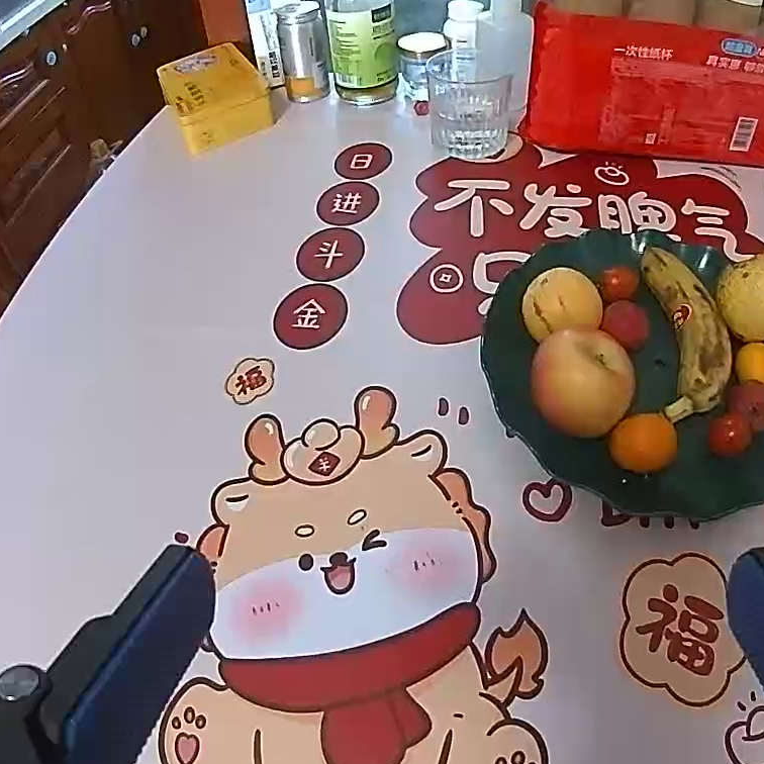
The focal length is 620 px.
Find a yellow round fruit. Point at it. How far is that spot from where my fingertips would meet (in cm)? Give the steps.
Where the fingertips would meet: pixel (462, 540), depth ≈ 13.1 cm
Yellow round fruit: pixel (561, 303), depth ≈ 38.5 cm
Forward = object depth − fingertip depth = 38.5 − 13.1 = 25.4 cm
Right of the fingertips ≈ 6.2 cm
Down from the fingertips ≈ -8.1 cm
Straight-line distance = √(forward² + right² + down²) = √(25.4² + 6.2² + (-8.1)²) = 27.4 cm
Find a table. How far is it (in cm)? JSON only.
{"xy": [114, 318], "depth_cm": 44.7}
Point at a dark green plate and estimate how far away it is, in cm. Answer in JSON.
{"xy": [737, 478], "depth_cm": 35.6}
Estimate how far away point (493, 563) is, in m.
0.337
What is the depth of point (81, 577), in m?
0.320
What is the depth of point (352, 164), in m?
0.564
